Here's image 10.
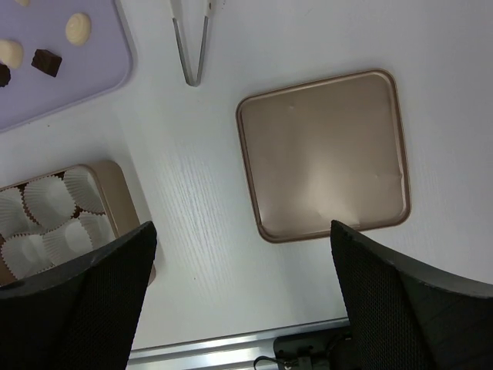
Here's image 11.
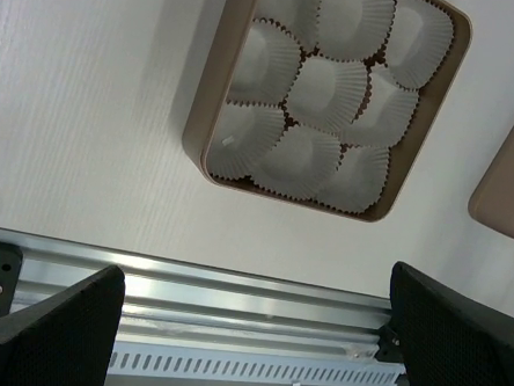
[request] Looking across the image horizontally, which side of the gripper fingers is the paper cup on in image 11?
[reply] right
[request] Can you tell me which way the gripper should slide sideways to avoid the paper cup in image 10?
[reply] right
